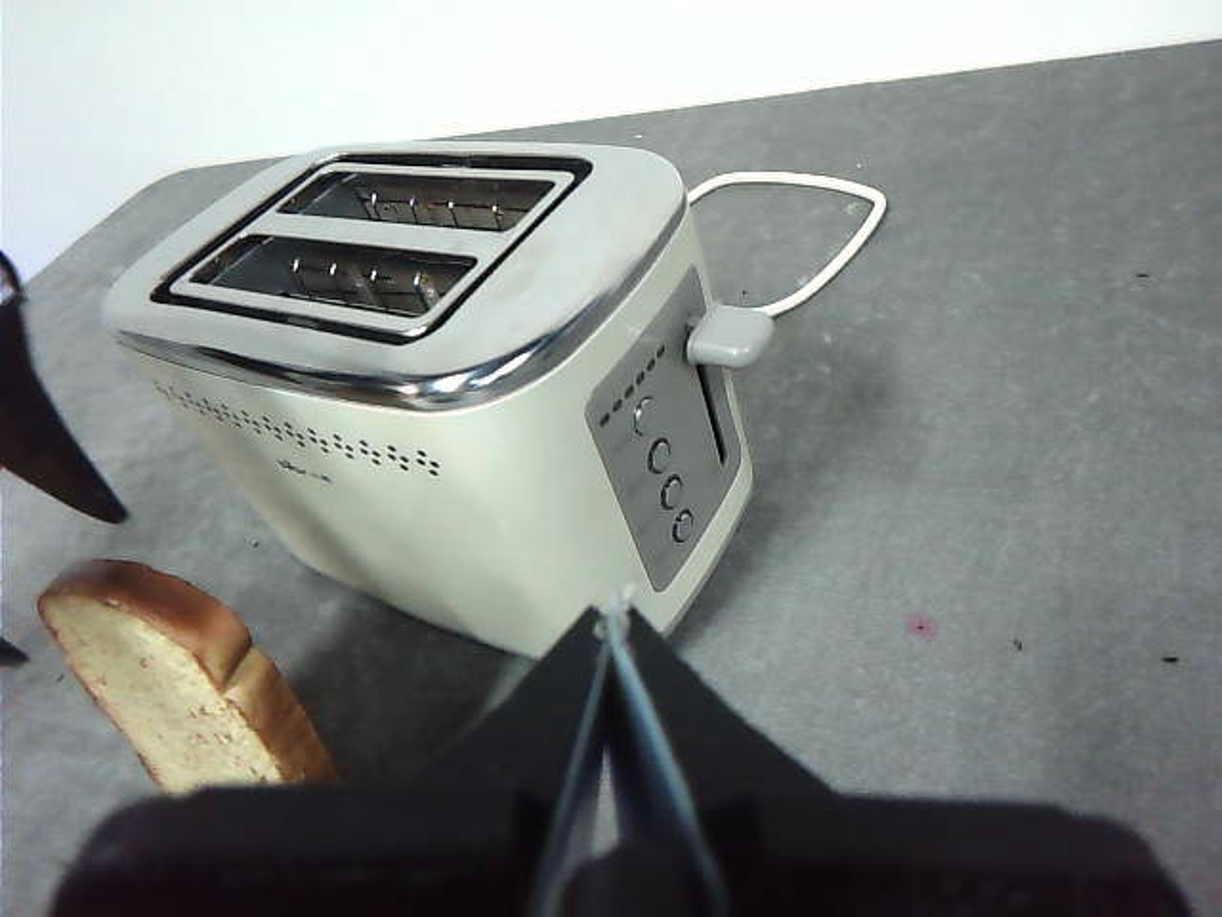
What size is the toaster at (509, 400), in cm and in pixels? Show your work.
Actual span ≈ 27.8 cm
Endpoints: (317, 154), (678, 616)
Span in pixels = √((678 − 317)² + (616 − 154)²) = 586 px
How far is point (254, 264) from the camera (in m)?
0.371
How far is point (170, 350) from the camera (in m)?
0.333
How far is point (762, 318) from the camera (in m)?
0.317
